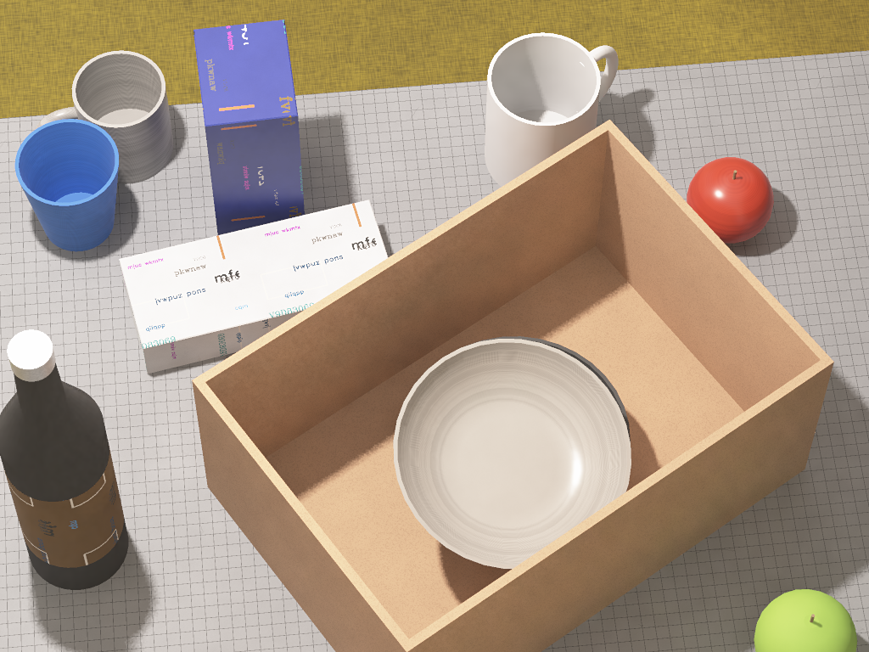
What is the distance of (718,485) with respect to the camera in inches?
79.11

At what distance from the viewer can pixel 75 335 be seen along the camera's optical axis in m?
2.170

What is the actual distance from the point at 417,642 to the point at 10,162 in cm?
62.5

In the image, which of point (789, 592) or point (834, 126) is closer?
point (789, 592)

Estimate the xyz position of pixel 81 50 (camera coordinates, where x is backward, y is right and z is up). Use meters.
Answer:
(-3.070, -0.395, 0.309)

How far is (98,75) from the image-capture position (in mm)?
2221

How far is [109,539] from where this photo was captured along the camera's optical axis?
2019 mm

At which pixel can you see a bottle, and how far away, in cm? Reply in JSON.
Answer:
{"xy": [60, 471], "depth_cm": 189.7}

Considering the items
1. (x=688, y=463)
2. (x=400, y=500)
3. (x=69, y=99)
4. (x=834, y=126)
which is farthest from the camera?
(x=69, y=99)

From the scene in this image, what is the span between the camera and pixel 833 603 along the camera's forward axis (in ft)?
6.538

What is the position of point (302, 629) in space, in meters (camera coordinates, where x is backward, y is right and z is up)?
(-2.045, -0.098, -0.226)

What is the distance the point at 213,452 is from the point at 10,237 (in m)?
0.310

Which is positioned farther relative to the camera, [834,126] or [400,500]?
[834,126]

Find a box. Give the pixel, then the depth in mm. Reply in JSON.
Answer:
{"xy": [243, 282], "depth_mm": 2147}

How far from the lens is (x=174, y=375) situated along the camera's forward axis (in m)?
2.152

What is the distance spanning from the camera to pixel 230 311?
84.01 inches

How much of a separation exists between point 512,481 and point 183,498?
25.9 cm

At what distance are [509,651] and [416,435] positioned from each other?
0.173m

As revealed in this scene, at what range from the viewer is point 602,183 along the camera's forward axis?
213.0 cm
